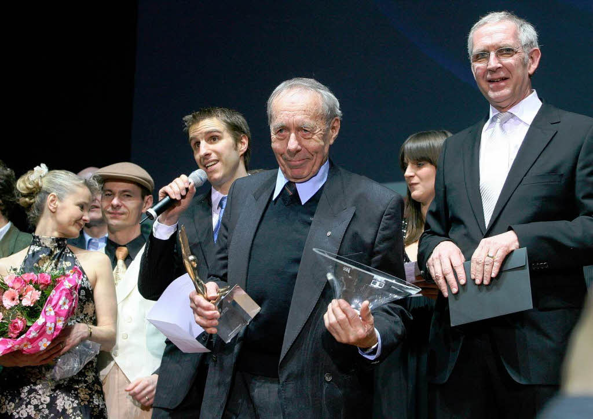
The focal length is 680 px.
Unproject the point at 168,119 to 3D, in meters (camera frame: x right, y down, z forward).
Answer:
(-0.97, -0.69, 5.14)

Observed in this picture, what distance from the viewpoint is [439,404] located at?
83.7 inches

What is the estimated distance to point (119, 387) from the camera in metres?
3.08

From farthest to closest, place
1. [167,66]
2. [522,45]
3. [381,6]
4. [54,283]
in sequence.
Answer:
[167,66], [381,6], [54,283], [522,45]

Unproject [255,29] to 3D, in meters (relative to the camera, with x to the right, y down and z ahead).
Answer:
(-0.29, -1.27, 4.79)

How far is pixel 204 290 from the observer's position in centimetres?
208

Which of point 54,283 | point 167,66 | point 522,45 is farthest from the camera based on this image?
point 167,66

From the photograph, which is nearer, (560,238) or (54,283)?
(560,238)

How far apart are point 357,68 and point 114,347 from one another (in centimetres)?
222

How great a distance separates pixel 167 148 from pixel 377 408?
2.71 meters

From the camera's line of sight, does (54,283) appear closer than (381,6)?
Yes

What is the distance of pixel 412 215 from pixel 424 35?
44.4 inches

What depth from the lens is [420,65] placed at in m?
3.97

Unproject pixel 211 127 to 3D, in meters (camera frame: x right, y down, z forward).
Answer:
(-0.41, -0.40, 3.29)

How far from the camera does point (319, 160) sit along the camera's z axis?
2285 millimetres

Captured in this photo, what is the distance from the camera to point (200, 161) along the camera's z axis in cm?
323

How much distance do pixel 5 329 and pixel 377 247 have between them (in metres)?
1.49

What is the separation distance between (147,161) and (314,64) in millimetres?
1557

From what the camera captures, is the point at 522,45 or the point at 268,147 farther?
the point at 268,147

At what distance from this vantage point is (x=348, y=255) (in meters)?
2.08

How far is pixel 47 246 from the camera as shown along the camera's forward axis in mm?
3072

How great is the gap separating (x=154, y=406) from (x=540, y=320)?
4.76 feet

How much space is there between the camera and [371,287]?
6.03 feet
